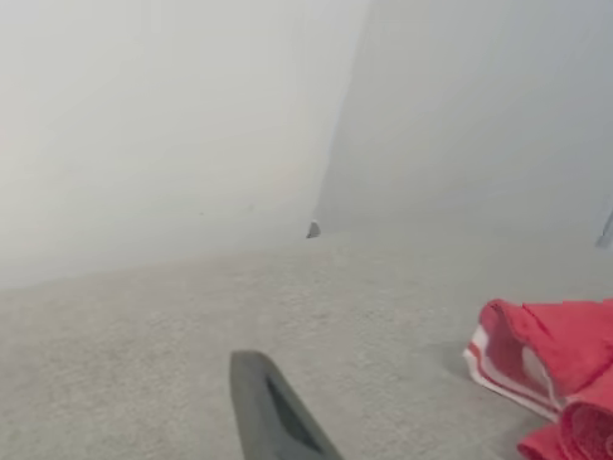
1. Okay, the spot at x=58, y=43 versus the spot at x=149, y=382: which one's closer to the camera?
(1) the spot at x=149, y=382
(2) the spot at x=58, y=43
(1) the spot at x=149, y=382
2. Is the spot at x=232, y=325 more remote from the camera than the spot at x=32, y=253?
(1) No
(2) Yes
(1) No
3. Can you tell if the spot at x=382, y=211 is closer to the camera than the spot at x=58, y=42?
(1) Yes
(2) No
(2) No
